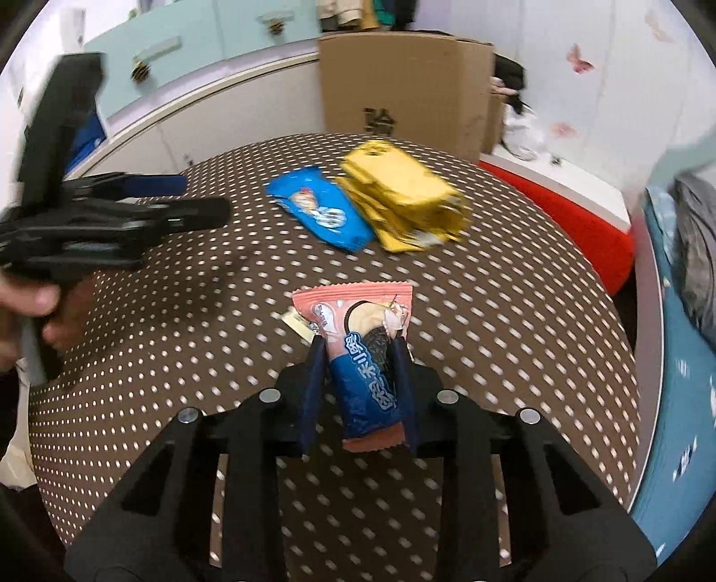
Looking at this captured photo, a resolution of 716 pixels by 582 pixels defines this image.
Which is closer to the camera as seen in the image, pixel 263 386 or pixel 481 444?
pixel 481 444

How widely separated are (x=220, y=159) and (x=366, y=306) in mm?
315

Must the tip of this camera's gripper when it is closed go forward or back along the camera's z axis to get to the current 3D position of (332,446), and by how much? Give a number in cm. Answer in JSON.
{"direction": "back", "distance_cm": 1.9}

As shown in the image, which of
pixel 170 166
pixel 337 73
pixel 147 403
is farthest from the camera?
pixel 337 73

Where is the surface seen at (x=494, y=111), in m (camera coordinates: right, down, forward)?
(0.496, -0.604, 0.791)

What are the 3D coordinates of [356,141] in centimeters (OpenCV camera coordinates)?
(-0.3, -16.0, 30.2)

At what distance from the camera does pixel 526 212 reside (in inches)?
8.13

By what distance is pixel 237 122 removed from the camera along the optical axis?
602 mm

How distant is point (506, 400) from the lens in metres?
0.116

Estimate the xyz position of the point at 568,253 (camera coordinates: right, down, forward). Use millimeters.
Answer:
(169, -18, 175)

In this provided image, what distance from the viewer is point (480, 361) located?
132 mm

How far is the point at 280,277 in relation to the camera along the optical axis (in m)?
0.177

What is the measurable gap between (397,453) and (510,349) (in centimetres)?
8.3

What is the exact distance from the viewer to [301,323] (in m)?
0.154

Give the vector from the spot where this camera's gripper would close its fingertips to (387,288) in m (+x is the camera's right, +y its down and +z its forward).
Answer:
(0.013, -0.030, 0.008)

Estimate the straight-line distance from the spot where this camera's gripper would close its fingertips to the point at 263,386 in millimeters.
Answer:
56

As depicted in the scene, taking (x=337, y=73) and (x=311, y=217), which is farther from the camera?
(x=337, y=73)

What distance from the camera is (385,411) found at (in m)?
0.101

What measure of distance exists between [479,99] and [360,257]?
75.6 centimetres

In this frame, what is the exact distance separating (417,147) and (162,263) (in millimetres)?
286

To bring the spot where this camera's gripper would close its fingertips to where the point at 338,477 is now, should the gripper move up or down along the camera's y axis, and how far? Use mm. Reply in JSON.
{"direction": "down", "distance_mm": 55}

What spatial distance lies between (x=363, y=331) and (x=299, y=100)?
83.9 centimetres

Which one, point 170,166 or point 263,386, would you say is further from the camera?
point 170,166

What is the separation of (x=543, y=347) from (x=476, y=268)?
6.9cm

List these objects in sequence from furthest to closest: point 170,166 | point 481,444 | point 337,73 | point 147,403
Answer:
1. point 337,73
2. point 170,166
3. point 147,403
4. point 481,444

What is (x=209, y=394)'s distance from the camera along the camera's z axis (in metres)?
0.127

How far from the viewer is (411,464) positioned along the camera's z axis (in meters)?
0.103
